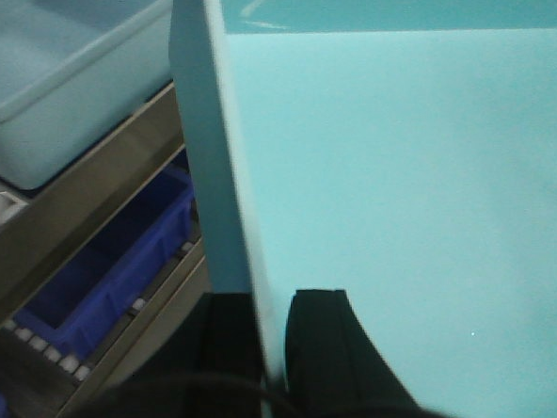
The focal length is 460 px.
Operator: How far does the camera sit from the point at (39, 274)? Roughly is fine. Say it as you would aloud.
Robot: Forty centimetres.
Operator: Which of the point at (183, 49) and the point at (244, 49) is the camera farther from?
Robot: The point at (244, 49).
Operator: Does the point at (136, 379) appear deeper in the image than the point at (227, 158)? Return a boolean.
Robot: False
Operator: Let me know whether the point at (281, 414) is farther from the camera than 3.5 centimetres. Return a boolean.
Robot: True
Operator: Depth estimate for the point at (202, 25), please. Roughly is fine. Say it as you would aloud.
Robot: Thirteen centimetres.
